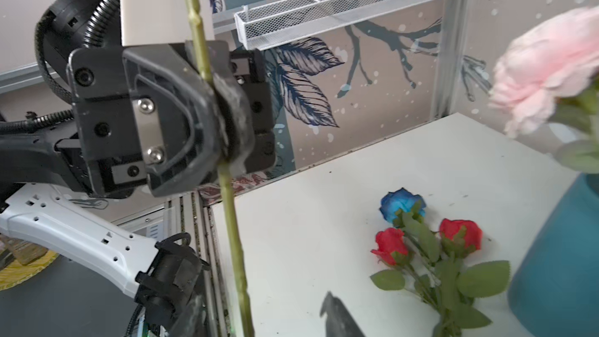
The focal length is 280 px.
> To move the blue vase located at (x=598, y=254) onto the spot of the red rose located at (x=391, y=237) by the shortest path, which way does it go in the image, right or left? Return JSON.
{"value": "left"}
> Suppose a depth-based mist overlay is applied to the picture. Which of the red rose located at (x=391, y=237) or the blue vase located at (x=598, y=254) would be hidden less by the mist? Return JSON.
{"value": "the blue vase"}
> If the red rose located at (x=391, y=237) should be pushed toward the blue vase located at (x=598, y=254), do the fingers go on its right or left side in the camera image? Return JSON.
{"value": "left"}
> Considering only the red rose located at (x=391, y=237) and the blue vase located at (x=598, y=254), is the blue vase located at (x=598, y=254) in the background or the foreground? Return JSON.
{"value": "the foreground"}
